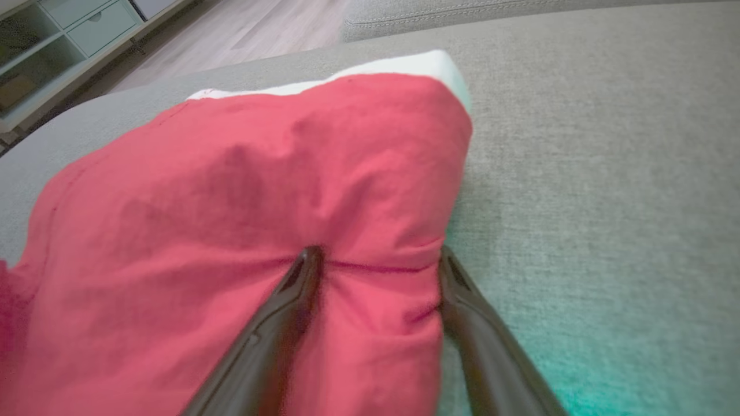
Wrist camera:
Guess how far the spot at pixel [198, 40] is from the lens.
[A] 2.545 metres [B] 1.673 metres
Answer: B
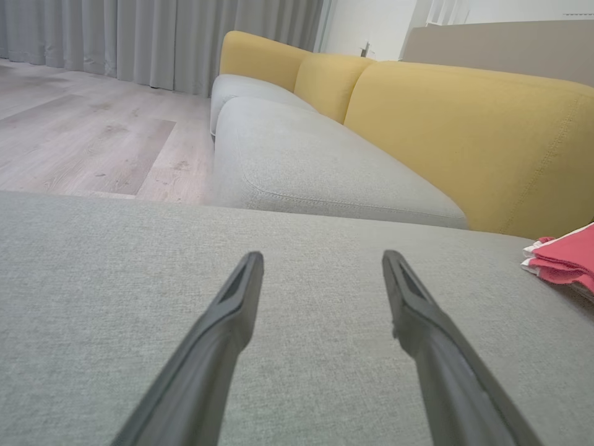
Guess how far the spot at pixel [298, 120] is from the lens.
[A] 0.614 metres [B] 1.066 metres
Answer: B
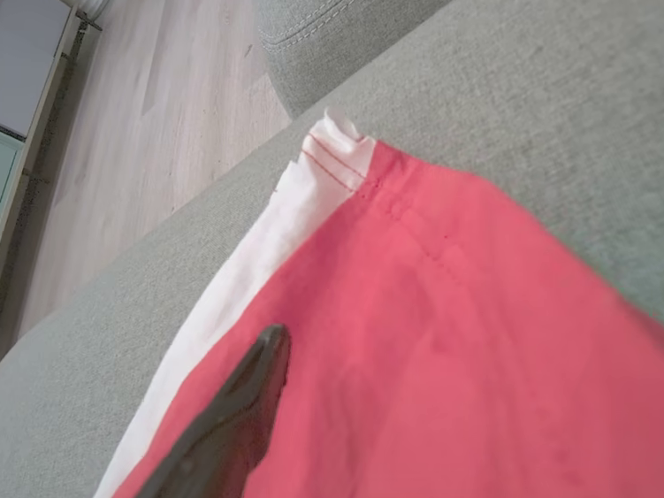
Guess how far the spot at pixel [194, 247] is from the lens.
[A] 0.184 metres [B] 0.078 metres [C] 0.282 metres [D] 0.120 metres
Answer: A
